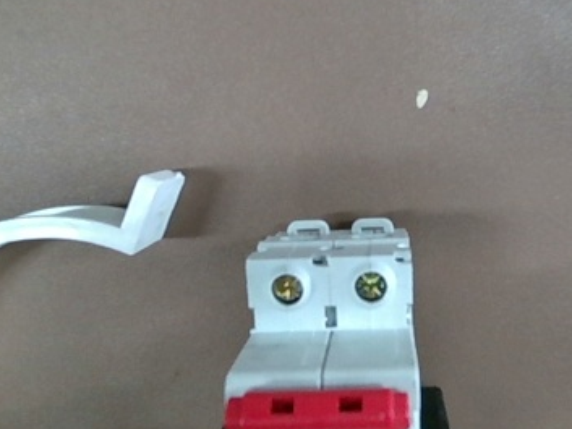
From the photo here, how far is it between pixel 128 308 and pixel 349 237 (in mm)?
75

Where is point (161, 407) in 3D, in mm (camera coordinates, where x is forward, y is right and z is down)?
(198, -37, 58)

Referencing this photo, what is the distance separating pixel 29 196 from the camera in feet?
0.638

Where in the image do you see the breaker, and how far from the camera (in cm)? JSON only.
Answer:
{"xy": [324, 392], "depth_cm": 11.7}

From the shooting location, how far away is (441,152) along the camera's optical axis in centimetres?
17.1

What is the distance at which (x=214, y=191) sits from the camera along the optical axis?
0.184 metres

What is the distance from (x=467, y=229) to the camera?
173mm

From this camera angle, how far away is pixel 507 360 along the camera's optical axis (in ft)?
0.580

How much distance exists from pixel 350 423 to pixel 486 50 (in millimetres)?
106

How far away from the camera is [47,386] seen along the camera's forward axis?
20.4cm

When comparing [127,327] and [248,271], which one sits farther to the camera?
[127,327]

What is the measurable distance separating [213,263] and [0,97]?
0.251 feet

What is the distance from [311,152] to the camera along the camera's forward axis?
0.177 m

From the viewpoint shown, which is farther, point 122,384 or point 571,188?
point 122,384

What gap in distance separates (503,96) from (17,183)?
0.465 feet

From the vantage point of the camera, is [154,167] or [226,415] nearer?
[226,415]

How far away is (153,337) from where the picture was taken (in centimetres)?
19.5

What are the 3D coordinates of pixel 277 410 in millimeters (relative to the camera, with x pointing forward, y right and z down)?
(119, -1, 36)
